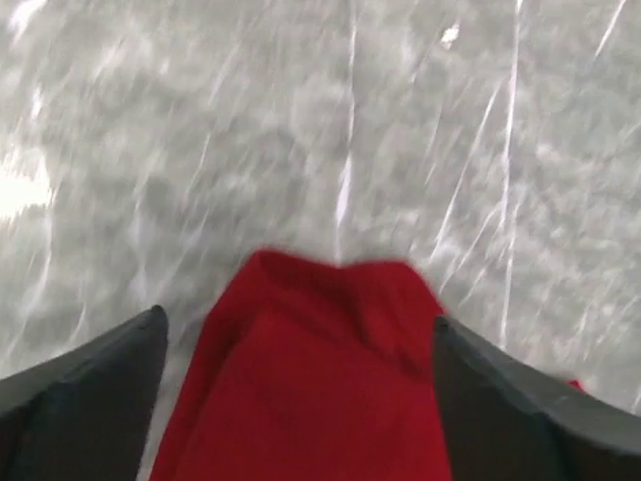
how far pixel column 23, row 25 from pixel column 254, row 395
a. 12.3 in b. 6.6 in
b. 6.6 in
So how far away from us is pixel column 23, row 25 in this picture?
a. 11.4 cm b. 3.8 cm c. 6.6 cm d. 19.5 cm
d. 19.5 cm
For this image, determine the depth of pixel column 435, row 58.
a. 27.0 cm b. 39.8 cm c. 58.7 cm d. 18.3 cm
a. 27.0 cm
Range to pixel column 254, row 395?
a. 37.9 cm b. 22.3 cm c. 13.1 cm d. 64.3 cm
b. 22.3 cm
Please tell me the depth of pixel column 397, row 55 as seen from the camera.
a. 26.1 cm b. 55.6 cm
a. 26.1 cm
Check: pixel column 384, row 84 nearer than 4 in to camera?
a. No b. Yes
a. No
